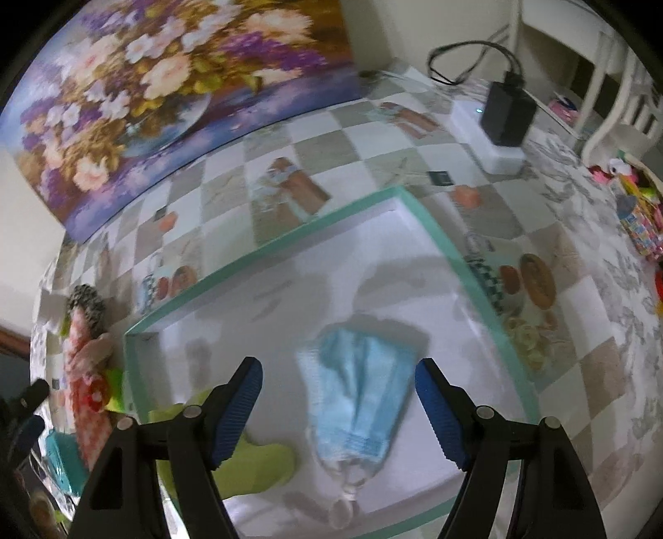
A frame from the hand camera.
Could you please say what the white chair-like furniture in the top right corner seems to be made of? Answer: Painted wood, it seems
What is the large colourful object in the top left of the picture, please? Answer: A painting of flowers
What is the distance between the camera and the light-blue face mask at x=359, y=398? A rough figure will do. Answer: 15 cm from the camera.
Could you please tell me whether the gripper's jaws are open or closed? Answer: The gripper's jaws are open.
